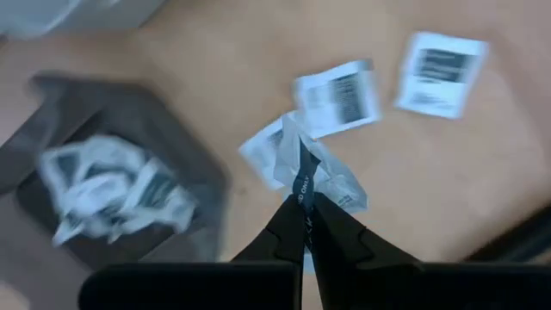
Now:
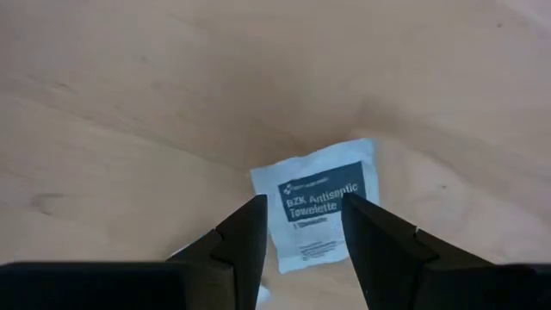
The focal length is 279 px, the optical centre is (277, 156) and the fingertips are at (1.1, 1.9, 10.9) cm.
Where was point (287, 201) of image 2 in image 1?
[424, 61]
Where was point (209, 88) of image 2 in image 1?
out of view
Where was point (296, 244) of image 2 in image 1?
[413, 91]
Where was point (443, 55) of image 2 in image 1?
out of view
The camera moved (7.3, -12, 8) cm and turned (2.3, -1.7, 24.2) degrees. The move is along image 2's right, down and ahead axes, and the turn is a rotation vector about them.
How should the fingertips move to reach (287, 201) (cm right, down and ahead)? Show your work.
In image 1: (424, 61)
Lens distortion: small
Corrected for the turn = (424, 61) rotated by (-2.3, 1.7, -24.2) degrees = (382, 19)
Parallax in y = 19 - 201 = -182 px
Pixels from centre = 19 - 156 = -137 px
Depth = (focal length * move down - pixels from centre * move ahead) / parallax = (279 * (-12) - (-137) * 8) / (-182) = (-3348 - (-1096)) / (-182) = -2252 / (-182) = 12.4 cm
Right of the camera = (x - centre x) * depth / focal length = (287 - 277) * 12.4 / 279 = 0.4 cm
Down from the camera = (y - centre y) * depth / focal length = (201 - 156) * 12.4 / 279 = 2.0 cm
From the fingertips = (right, down, depth) - fingertips = (0.4, 2.0, 12.4) - (1.1, 1.9, 10.9) = (-0.7, 0.1, 1.5) cm
Between the fingers? maybe
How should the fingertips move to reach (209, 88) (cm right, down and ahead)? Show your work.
In image 1: out of view, so can't triangulate
Estimated depth ~ 10.8 cm
Right of the camera = (x - centre x) * depth / focal length = (209 - 277) * 10.8 / 279 = -2.6 cm
Down from the camera = (y - centre y) * depth / focal length = (88 - 156) * 10.8 / 279 = -2.6 cm
From the fingertips = (right, down, depth) - fingertips = (-2.6, -2.6, 10.8) - (1.1, 1.9, 10.9) = (-3.7, -4.5, -0.1) cm
Between the fingers? no
